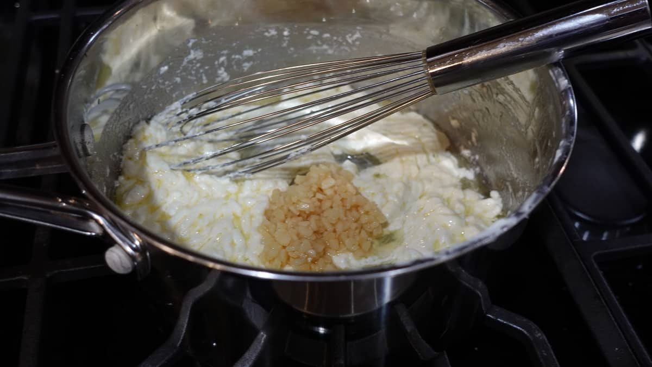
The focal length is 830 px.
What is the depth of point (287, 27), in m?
0.41
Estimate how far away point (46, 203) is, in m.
0.30
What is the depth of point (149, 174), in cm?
39.1
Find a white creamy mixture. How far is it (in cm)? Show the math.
Position in the image: (241, 204)
Edges: (118, 191), (496, 194)
Size in pixels = √((496 − 118)² + (194 − 191)²) = 378 px
True size ≈ 17.8 cm
Depth = focal length × true size / size in pixels = 830 × 17.8 / 378 = 39.1 cm
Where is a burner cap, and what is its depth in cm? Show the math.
Position in the image: (600, 184)
Edges: (575, 142), (626, 224)
Size in pixels = √((626 − 575)² + (224 − 142)²) = 97 px
True size ≈ 4.6 cm
Depth = focal length × true size / size in pixels = 830 × 4.6 / 97 = 39.4 cm
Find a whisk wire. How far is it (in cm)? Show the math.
Position in the image: (294, 111)
Edges: (145, 148), (427, 74)
Size in pixels = √((427 − 145)² + (148 − 74)²) = 292 px
True size ≈ 13.9 cm
Depth = focal length × true size / size in pixels = 830 × 13.9 / 292 = 39.5 cm
